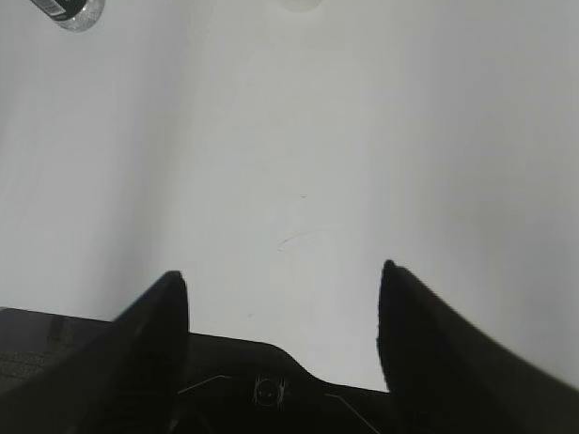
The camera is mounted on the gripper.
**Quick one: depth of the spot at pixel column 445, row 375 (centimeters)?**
roughly 8.0 cm

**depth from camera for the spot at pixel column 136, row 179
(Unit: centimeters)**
roughly 50.3 cm

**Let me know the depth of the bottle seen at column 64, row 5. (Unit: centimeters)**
roughly 52.9 cm

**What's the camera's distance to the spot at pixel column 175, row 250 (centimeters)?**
roughly 47.3 cm

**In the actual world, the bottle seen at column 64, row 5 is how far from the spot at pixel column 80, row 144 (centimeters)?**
roughly 16.3 cm

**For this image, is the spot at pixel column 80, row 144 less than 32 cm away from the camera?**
no

